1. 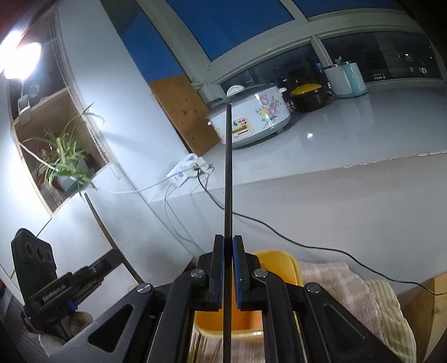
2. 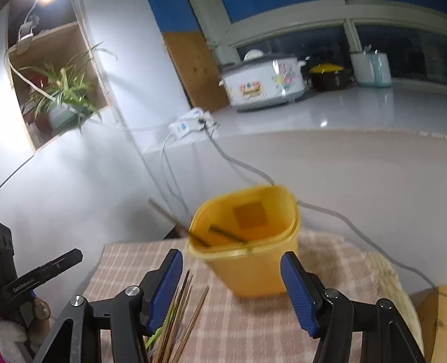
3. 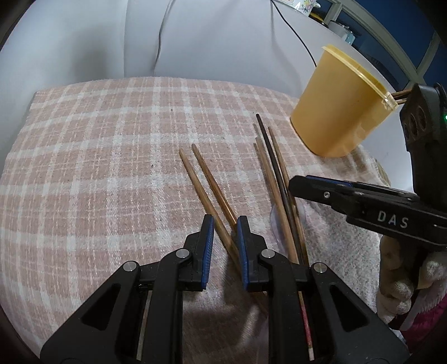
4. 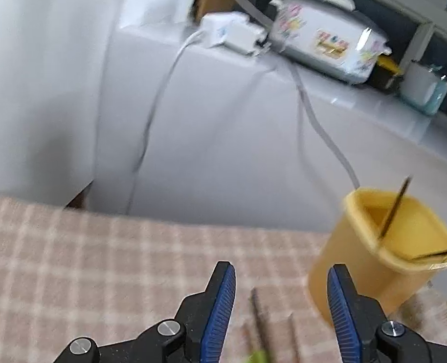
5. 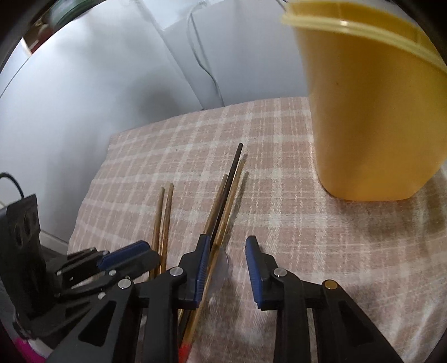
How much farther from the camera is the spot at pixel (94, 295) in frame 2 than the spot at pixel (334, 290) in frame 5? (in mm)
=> 314 millimetres
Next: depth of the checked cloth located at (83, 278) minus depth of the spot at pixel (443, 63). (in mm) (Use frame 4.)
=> -635 millimetres
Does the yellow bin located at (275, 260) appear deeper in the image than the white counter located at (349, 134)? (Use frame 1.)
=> no
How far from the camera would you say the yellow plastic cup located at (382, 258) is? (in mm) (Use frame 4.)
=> 232 millimetres
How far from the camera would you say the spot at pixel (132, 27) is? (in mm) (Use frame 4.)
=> 467 millimetres
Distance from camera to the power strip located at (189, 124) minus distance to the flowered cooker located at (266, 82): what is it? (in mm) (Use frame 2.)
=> 81 millimetres
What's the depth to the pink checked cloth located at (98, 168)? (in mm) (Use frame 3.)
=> 122 millimetres
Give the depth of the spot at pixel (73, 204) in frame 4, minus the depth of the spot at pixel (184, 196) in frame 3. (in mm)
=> 456 millimetres
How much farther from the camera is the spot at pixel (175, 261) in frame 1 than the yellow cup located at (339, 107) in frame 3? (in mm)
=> 499 millimetres
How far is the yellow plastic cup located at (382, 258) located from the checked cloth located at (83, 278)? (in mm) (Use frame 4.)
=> 293 millimetres
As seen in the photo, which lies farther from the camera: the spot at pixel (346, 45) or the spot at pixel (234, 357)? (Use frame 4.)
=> the spot at pixel (346, 45)
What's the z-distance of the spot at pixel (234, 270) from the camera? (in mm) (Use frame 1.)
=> 86 millimetres
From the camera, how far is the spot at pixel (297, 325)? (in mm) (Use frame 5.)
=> 44 millimetres
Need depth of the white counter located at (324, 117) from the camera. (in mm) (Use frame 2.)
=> 348 millimetres
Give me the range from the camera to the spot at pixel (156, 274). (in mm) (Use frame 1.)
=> 581 millimetres
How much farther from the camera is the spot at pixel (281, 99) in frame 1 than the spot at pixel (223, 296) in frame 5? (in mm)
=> 337 millimetres
